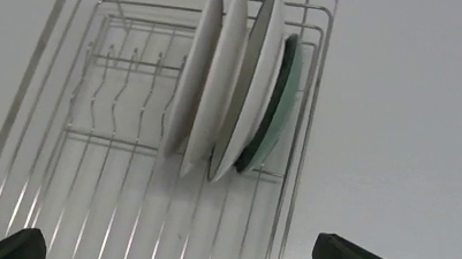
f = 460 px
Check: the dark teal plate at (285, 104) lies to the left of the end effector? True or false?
false

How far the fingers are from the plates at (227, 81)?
roughly 25.8 centimeters

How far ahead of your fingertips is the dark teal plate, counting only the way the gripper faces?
23.0 centimeters in the pointing direction.

